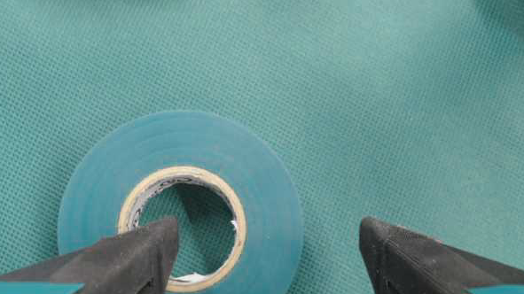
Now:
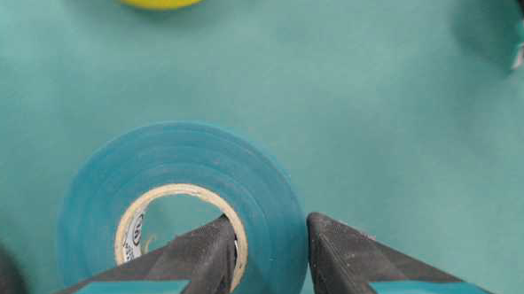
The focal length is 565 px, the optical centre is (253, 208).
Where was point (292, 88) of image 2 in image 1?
[281, 70]
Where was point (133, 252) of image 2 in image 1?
moved
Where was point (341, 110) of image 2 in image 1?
[342, 95]
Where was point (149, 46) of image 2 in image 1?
[108, 21]
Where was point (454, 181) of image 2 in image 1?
[482, 180]
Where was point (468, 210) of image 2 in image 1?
[500, 214]
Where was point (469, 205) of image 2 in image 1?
[501, 208]
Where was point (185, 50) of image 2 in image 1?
[152, 25]
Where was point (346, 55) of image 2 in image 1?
[346, 30]
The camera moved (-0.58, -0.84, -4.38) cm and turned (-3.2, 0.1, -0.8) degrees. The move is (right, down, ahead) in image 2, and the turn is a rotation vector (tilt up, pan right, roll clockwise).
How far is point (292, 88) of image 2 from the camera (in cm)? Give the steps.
Same point in image 1: (281, 70)
Lens distortion: small
With the camera's turn undone = (281, 70) rotated by (3.2, -0.1, 0.8) degrees = (283, 36)
Shift in y = 36 - 88 = -52 px
Pixels from centre = 36 - 208 = -172 px
Depth = (focal length * move down - pixels from centre * move ahead) / shift = (565 * (-0.84) - (-172) * (-4.38)) / (-52) = (-474.6 - 753.36) / (-52) = -1227.96 / (-52) = 23.6 cm
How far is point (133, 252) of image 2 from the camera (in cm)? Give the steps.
Same point in image 1: it moved, so can't triangulate
Depth ≈ 15.4 cm
